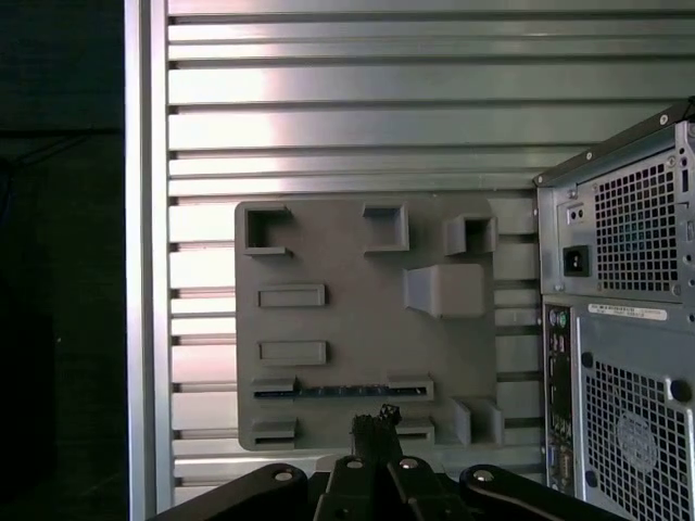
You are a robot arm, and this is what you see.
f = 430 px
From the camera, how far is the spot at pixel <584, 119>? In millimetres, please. 377
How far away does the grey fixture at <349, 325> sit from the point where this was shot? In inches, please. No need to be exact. 14
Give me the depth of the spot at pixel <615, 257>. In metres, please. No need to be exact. 0.29
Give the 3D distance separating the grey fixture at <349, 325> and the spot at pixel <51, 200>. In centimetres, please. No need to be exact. 117
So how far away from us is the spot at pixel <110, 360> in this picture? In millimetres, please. 1156
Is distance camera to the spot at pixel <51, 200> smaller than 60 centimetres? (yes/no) no
